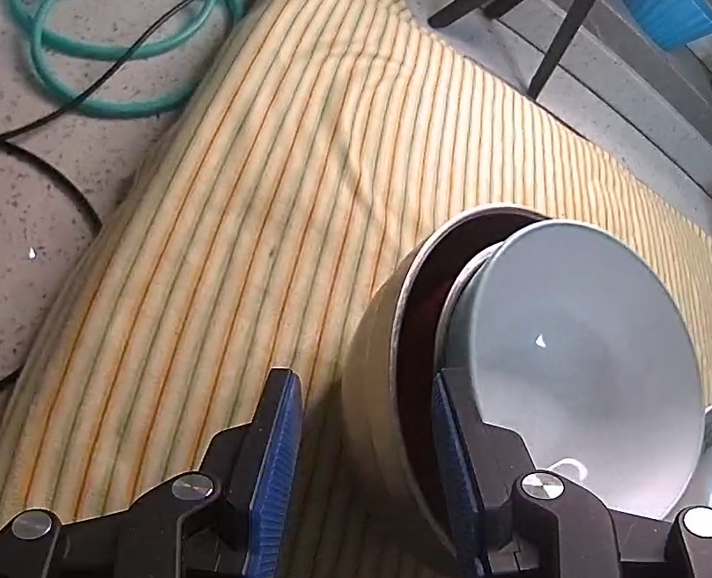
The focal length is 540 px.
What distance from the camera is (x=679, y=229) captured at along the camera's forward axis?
0.43 m

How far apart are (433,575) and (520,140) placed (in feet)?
0.89

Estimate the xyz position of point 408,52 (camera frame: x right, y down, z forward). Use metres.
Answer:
(0.033, -0.149, 0.318)

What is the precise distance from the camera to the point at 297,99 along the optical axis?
25.6 centimetres

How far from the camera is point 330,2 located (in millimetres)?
296

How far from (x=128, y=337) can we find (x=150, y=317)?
0.01m

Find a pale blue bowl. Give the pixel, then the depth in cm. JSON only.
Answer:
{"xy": [580, 345], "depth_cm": 17.8}

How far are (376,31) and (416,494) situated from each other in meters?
0.28

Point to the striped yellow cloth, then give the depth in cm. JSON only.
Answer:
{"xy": [290, 188], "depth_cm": 23.6}

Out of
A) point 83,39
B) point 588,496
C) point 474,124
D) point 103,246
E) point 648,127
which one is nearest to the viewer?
point 588,496

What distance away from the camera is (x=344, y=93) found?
0.27m

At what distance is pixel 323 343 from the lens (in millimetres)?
220

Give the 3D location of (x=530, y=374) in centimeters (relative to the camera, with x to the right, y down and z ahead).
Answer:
(5.6, 2.8, 16.9)

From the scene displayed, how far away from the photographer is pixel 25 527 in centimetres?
6.8

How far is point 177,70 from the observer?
0.881 ft

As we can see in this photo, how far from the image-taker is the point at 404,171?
275 millimetres

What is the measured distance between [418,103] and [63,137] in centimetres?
19.7

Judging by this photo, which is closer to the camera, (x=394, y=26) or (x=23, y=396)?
(x=23, y=396)

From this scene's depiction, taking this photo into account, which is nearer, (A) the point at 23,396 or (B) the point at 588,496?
(B) the point at 588,496
